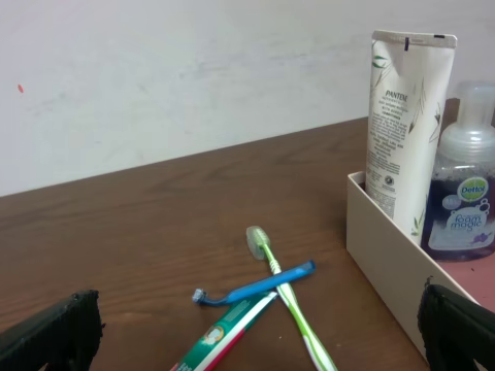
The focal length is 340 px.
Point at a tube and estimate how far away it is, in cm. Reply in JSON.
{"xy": [411, 56], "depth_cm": 22.3}
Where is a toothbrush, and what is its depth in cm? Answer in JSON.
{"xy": [302, 271], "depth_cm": 31.6}
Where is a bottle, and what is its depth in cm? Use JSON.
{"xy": [475, 169], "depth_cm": 27.3}
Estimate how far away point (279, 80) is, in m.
0.60
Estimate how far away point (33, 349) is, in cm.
6.7
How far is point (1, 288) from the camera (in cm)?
37.8
